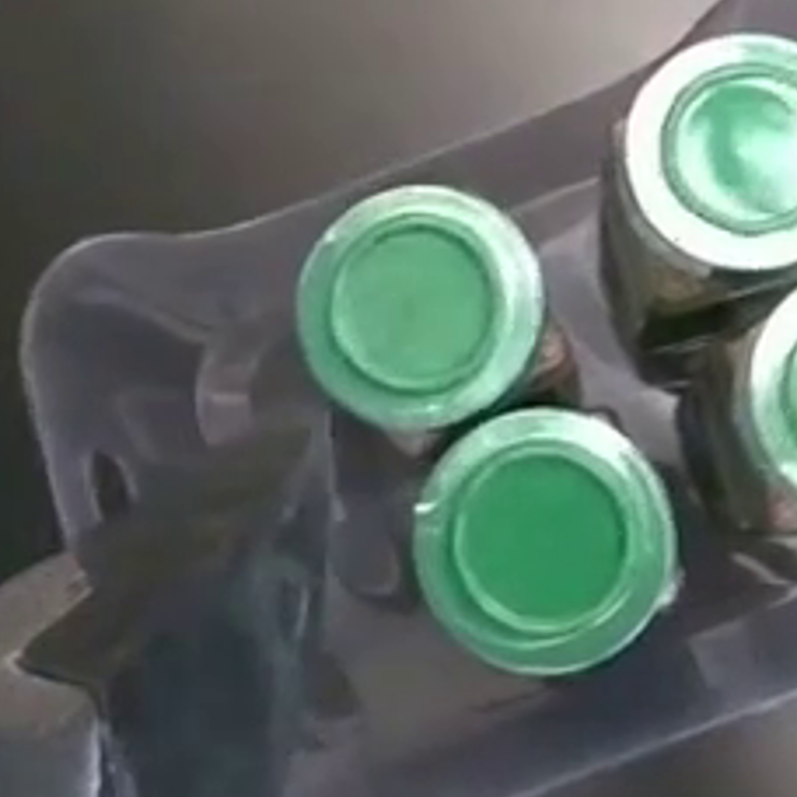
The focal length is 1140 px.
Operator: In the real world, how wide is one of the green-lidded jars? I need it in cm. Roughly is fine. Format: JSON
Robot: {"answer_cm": 4}
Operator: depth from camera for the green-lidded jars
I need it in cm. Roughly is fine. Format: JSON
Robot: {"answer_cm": 19}
